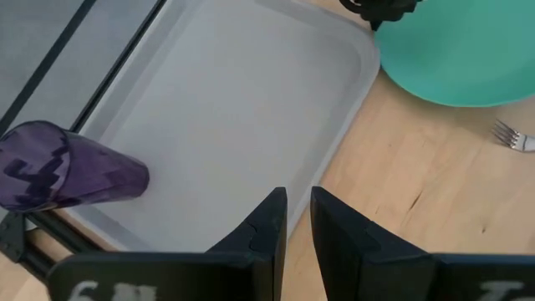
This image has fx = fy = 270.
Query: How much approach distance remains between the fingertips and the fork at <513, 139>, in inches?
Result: Approximately 10 inches.
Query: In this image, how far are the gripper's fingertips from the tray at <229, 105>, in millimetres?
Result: The gap is 335 millimetres.
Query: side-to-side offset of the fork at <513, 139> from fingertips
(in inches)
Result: About 13 inches to the right, I think.
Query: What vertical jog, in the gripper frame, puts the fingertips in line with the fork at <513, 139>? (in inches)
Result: The gripper should go 2 inches down.
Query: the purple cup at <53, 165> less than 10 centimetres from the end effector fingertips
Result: No
